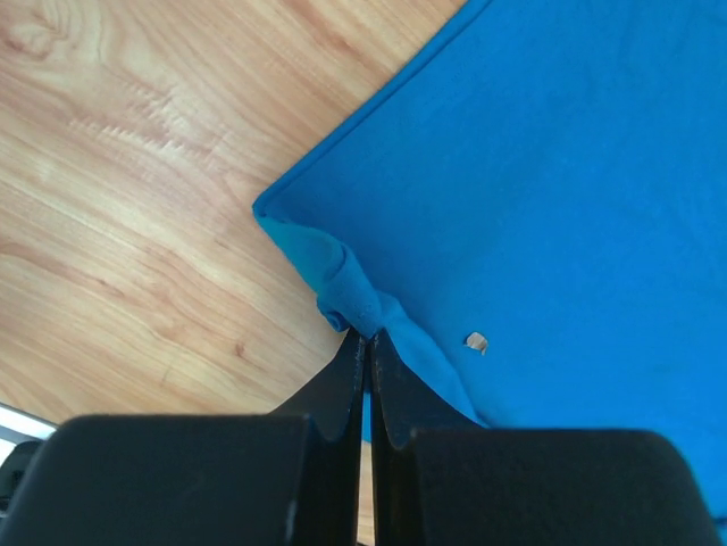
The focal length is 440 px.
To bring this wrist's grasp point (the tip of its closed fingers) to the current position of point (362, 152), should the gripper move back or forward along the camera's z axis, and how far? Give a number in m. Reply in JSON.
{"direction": "forward", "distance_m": 0.079}

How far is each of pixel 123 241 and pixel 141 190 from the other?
0.090 feet

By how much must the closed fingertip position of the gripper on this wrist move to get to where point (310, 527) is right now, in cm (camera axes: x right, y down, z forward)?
(-0.4, 0.3, -10.8)

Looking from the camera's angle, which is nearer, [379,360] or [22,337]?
[379,360]

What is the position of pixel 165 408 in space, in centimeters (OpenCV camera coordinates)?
(-11.7, 7.5, 24.9)

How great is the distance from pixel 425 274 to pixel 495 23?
13.6 cm

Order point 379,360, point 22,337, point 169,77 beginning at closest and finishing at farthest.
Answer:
point 379,360 < point 169,77 < point 22,337

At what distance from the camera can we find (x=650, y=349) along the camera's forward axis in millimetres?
319

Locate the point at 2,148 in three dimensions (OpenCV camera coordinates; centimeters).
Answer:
(-16.2, -5.6, 19.2)

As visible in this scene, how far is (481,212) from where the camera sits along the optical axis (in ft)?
0.83

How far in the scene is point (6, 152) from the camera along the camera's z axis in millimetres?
193

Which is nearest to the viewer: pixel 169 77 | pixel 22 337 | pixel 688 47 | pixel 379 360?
pixel 379 360

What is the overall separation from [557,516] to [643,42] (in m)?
0.29

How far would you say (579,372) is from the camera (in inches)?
12.31

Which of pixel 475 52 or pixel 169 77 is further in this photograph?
pixel 475 52

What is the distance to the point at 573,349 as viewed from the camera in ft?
1.00

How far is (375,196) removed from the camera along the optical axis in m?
0.24

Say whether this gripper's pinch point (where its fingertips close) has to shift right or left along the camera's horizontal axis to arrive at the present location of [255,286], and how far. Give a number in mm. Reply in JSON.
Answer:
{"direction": "left", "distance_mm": 61}

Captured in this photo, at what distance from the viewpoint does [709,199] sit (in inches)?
11.28

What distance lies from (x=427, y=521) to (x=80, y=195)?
230 mm

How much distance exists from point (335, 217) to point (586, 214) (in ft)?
0.51

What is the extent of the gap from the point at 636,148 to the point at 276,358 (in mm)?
247

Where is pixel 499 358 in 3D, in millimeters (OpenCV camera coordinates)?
(85, 55, 293)

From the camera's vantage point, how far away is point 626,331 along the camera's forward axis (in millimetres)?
308

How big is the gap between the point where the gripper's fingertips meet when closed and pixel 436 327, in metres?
0.13

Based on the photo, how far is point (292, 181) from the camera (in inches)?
8.86

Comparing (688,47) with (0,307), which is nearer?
(0,307)
